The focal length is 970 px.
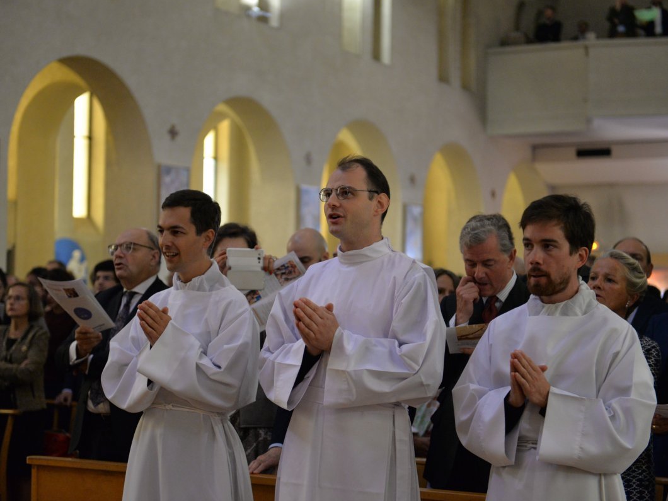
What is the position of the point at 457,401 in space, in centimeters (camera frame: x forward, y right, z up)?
(338, 43, -53)

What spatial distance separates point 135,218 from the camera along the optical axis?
12404 millimetres

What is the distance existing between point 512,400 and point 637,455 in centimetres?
43

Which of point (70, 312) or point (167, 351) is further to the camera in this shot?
point (70, 312)

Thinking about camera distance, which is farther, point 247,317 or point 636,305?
point 636,305

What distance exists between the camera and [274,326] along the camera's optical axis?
379 centimetres

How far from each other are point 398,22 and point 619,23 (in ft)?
16.7

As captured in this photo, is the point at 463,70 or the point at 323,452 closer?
the point at 323,452

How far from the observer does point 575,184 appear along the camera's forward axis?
24.4m

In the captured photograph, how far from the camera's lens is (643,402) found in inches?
123

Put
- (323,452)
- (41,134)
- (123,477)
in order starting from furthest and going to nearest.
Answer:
(41,134)
(123,477)
(323,452)

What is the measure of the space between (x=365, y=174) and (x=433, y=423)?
4.08ft

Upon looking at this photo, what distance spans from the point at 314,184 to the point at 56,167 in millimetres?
4443

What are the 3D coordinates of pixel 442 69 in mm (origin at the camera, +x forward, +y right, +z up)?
(20085, 2243, 3747)

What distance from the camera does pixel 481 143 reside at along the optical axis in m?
20.8

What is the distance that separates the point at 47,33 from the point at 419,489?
8.52 meters

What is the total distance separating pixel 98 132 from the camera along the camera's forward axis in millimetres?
17072

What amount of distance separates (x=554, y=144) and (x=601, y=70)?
3.32 meters

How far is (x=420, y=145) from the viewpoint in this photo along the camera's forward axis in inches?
731

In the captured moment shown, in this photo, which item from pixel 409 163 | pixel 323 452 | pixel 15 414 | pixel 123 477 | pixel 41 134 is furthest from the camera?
pixel 409 163

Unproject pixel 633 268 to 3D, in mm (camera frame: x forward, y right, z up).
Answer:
(4736, 1450, -89)

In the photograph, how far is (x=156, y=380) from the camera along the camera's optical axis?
12.1 ft

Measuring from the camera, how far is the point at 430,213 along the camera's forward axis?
78.5 ft
